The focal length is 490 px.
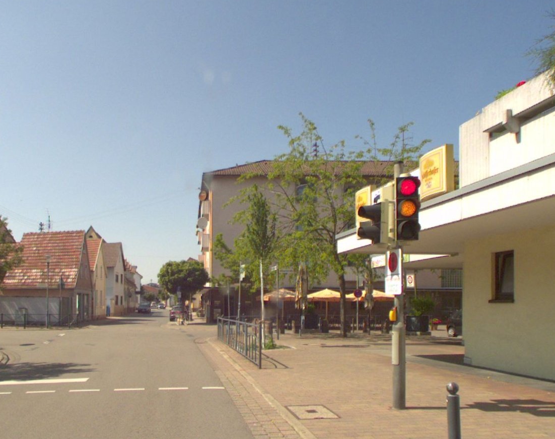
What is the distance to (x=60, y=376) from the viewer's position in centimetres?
930

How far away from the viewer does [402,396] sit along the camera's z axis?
7283 mm

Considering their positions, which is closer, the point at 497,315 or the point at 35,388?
the point at 35,388

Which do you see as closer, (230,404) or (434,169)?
(230,404)

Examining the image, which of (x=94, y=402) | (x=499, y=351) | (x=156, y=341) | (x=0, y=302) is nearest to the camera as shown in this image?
(x=94, y=402)

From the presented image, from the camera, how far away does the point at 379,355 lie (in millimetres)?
12850

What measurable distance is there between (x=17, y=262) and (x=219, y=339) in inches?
806

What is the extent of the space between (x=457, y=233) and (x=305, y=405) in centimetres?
569

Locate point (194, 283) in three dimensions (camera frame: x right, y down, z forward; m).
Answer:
(-6.56, 4.74, 36.49)

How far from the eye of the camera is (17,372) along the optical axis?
10.0m

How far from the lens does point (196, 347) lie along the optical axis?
1654 cm

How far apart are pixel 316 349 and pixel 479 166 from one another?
6219 millimetres

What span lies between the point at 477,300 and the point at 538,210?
11.9 feet

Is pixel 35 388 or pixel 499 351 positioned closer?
pixel 35 388

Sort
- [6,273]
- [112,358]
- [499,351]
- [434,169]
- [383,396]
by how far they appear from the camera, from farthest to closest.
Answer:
1. [6,273]
2. [112,358]
3. [499,351]
4. [434,169]
5. [383,396]

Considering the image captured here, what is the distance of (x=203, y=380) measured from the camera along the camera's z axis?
872 cm

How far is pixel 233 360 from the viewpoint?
11868 millimetres

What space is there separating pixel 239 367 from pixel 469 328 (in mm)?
5048

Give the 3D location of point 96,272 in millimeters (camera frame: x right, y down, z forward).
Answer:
(-17254, 4821, 43377)

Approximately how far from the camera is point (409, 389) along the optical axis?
7.98 m

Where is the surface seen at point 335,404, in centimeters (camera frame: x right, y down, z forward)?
(74, 254, 678)

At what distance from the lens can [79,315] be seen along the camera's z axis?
37036mm

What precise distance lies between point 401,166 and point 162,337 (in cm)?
1679
